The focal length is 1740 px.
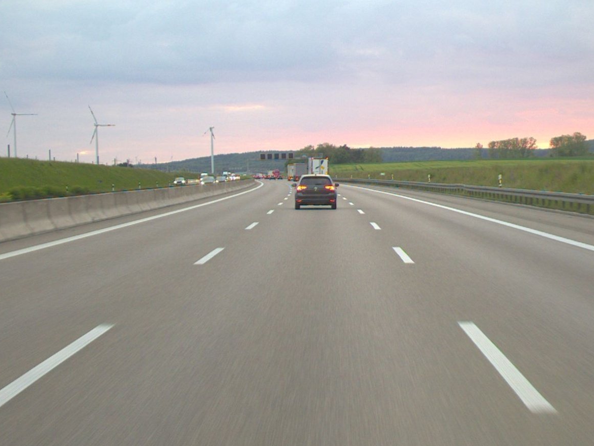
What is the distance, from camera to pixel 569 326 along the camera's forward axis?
1667 centimetres

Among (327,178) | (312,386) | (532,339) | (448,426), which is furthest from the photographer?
(327,178)

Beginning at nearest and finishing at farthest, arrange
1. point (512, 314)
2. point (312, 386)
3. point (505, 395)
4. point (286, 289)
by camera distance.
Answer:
point (505, 395)
point (312, 386)
point (512, 314)
point (286, 289)

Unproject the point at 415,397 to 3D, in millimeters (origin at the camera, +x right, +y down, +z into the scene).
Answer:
(778, 1140, 11472)

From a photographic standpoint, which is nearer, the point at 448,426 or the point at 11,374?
the point at 448,426

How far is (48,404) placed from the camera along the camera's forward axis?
36.9 ft

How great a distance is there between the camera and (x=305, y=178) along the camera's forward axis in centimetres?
6994

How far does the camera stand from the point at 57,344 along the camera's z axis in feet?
49.0

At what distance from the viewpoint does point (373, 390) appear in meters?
11.8

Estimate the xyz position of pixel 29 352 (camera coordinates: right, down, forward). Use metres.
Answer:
(-2.18, 1.05, 14.30)

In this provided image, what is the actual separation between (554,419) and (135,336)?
19.7 ft

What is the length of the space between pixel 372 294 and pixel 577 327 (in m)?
4.42

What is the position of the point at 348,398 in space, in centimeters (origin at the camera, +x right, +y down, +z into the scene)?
(34, 113, 1136)

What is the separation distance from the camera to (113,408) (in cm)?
1104

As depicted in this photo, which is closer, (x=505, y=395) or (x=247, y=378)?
(x=505, y=395)

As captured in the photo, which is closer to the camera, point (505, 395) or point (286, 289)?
point (505, 395)

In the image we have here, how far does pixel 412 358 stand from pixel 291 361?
99 cm

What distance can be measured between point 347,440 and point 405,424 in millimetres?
706

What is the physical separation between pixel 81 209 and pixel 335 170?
2406 cm

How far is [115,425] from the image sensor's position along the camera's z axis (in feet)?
33.8

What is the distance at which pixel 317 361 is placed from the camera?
13.6 m

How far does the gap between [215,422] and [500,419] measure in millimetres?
1705

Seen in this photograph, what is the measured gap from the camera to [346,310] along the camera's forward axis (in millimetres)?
18360
